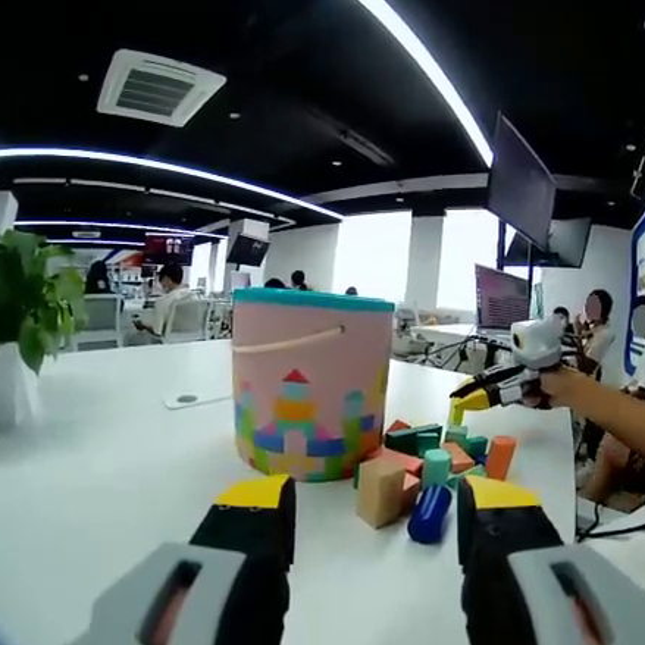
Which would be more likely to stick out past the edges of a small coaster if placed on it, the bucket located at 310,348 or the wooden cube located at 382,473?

the bucket

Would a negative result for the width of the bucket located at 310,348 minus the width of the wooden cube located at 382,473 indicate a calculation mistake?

yes

